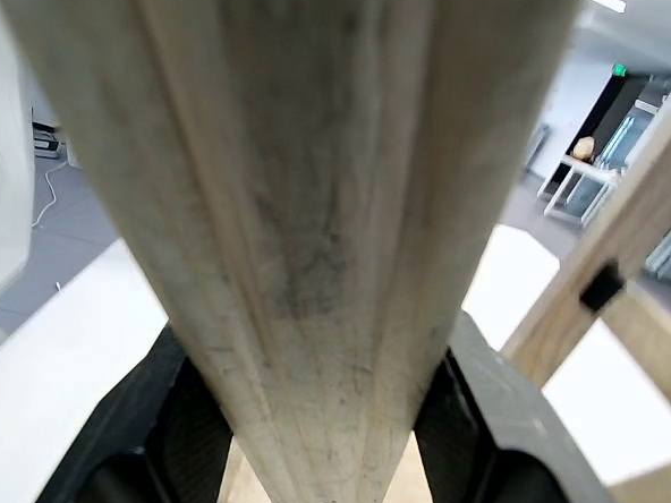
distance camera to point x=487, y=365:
2 in.
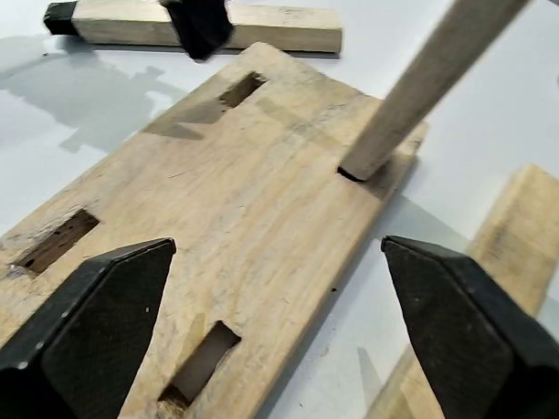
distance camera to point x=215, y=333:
5 in.
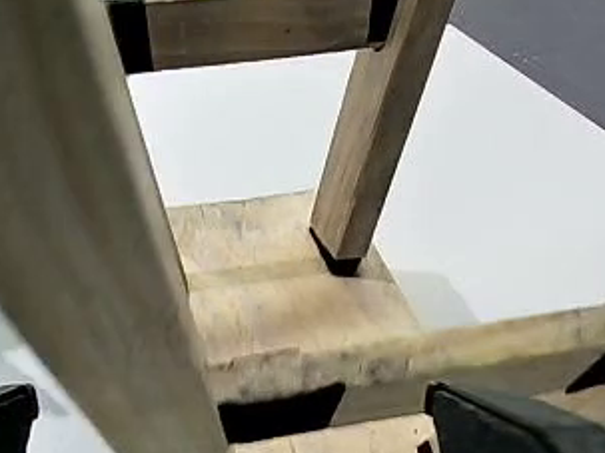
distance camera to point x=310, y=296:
12 in.
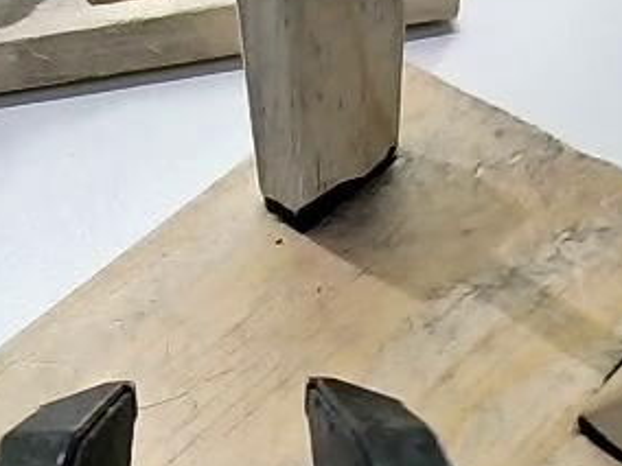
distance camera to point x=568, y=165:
7 in.
